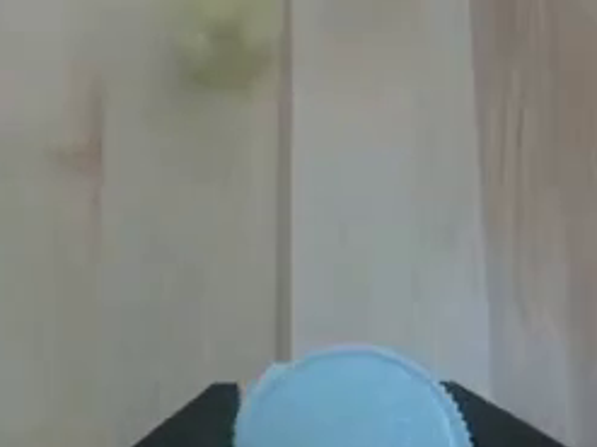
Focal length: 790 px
Can you estimate how far the point at 383,327 is from the point at 375,443? I need it in millimeters.
Close to 96 mm.

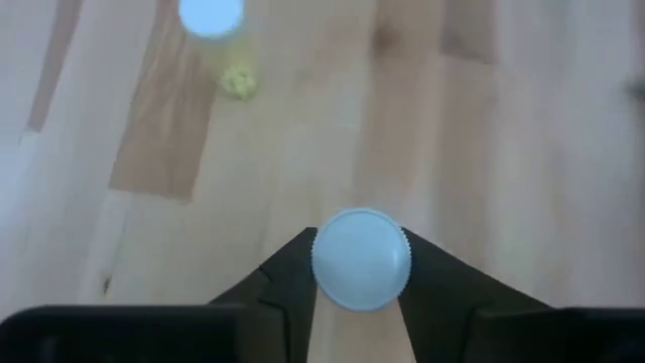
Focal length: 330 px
Can you estimate how far the point at 298,228 is from the point at 405,271? I need it in millimeters.
Close to 105 mm.

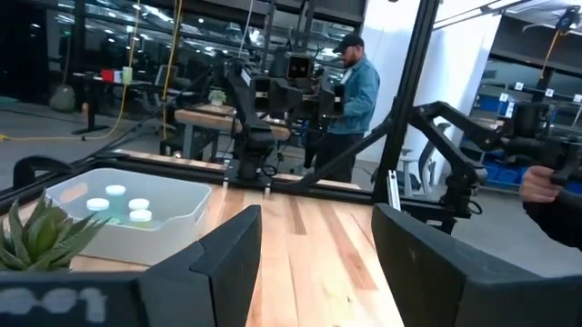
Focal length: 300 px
Can you estimate how far the point at 514,62 is from the point at 526,27? I need it in millimeters.
Close to 442 mm.

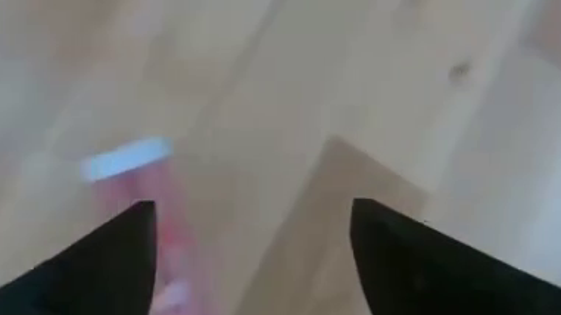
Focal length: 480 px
Can you estimate how far the point at 504,142 is from the point at 516,39? I need it in millimeters.
Close to 41 mm.

